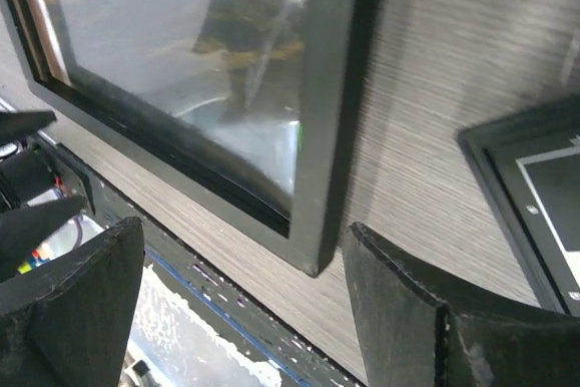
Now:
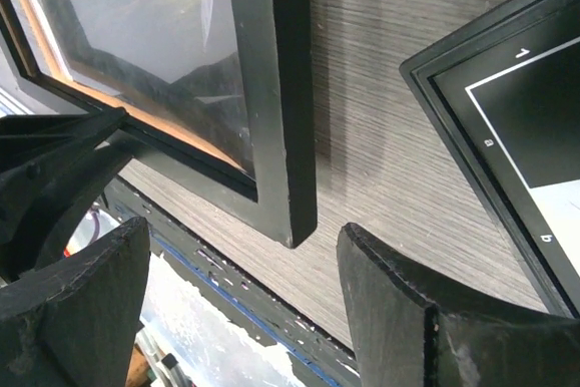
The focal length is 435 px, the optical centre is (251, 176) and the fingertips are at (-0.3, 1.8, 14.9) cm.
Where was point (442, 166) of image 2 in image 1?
[472, 218]
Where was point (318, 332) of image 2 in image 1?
[314, 352]
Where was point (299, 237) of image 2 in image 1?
[320, 269]
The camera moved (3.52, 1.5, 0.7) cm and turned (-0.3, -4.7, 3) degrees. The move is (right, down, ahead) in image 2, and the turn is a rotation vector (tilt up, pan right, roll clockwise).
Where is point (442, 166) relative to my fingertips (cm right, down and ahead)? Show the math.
Match in image 1: (472, 218)
Lens distortion: small
Without the rotation = (472, 218) rotated by (0.3, 4.7, -3) degrees = (521, 205)
Disparity in x = 521 − 442 = 79 px
Pixels from centre = 521 − 251 = 270 px
Depth = (focal length × move right − pixels from centre × move ahead) / disparity = (435 × 3.52 − 270 × 0.7) / 79 = (1531.2 − 189) / 79 = 1342.2 / 79 = 17.0 cm
Right of the camera = (x − centre x) × depth / focal length = (442 − 251) × 17.0 / 435 = 7.5 cm
Down from the camera = (y − centre y) × depth / focal length = (166 − 176) × 17.0 / 435 = -0.4 cm
Offset = (right, down, depth) − fingertips = (7.5, -0.4, 17.0) − (-0.3, 1.8, 14.9) = (7.8, -2.2, 2.1) cm
Between the fingers? no
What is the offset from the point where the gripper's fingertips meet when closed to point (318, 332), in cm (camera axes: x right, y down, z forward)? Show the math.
Match in image 1: (314, 352)
Lens distortion: small
Without the rotation = (314, 352) rotated by (0.3, 4.7, -3) degrees = (360, 348)
Disparity in x = 360 − 318 = 42 px
Pixels from centre = 360 − 251 = 109 px
Depth = (focal length × move right − pixels from centre × move ahead) / disparity = (435 × 3.52 − 109 × 0.7) / 42 = (1531.2 − 76.3) / 42 = 1454.9 / 42 = 34.6 cm
Right of the camera = (x − centre x) × depth / focal length = (318 − 251) × 34.6 / 435 = 5.3 cm
Down from the camera = (y − centre y) × depth / focal length = (332 − 176) × 34.6 / 435 = 12.4 cm
Offset = (right, down, depth) − fingertips = (5.3, 12.4, 34.6) − (-0.3, 1.8, 14.9) = (5.6, 10.6, 19.7) cm
Between the fingers? no
